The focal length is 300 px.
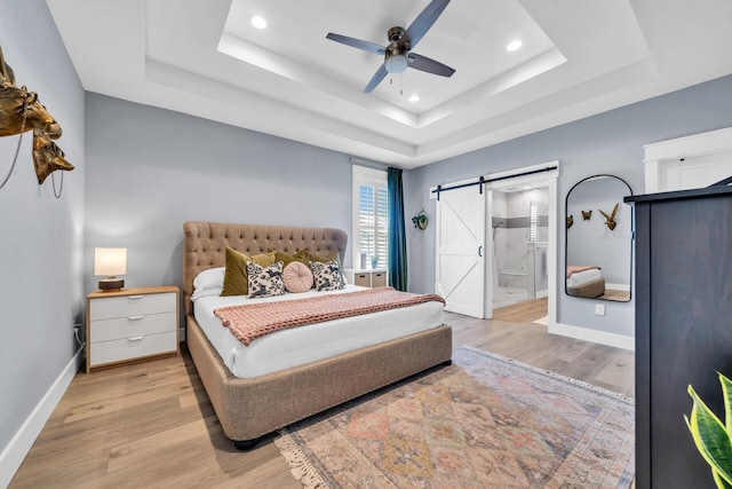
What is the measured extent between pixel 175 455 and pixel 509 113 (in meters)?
4.36

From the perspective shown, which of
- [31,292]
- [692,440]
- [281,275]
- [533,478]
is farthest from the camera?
[281,275]

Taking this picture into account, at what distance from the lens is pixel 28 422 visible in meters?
1.58

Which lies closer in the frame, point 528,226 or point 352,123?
point 352,123

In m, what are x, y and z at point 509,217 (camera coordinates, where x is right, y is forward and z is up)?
(3.40, 7.10, 0.65)

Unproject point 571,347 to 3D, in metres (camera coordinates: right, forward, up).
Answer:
(2.22, 3.23, -1.11)

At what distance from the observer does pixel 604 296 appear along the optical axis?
341cm

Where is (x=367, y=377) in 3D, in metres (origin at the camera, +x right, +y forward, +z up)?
(0.01, 2.10, -0.93)

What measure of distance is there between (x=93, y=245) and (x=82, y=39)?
1771 millimetres

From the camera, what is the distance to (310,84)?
3051 mm

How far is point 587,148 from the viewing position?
349 cm

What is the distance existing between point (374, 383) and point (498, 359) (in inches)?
55.3

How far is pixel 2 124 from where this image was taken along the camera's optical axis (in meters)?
1.24

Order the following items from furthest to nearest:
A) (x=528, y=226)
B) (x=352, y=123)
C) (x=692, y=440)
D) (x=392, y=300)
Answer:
(x=528, y=226) > (x=352, y=123) > (x=392, y=300) > (x=692, y=440)

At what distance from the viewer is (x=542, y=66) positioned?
287 centimetres

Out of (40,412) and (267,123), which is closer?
(40,412)

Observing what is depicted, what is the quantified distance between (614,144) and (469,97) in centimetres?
166

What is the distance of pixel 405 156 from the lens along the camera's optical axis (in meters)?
4.78

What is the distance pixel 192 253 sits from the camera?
126 inches

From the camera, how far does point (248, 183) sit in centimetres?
378

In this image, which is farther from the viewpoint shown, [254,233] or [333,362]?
[254,233]

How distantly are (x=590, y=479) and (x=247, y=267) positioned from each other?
9.49 feet

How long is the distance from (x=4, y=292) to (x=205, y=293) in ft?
5.30
